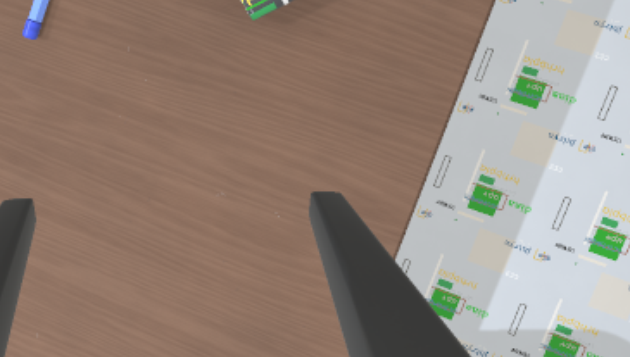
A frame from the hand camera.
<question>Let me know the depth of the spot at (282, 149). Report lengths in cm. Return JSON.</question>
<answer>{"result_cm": 34.9}</answer>
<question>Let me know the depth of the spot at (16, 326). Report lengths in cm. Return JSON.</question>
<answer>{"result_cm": 36.7}</answer>
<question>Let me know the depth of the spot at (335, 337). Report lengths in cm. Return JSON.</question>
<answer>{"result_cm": 36.7}</answer>
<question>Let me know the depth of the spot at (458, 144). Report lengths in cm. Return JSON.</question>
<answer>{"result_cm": 95.6}</answer>
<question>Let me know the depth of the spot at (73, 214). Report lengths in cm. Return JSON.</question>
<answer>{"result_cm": 35.5}</answer>
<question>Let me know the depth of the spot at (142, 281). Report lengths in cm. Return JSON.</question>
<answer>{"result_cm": 36.2}</answer>
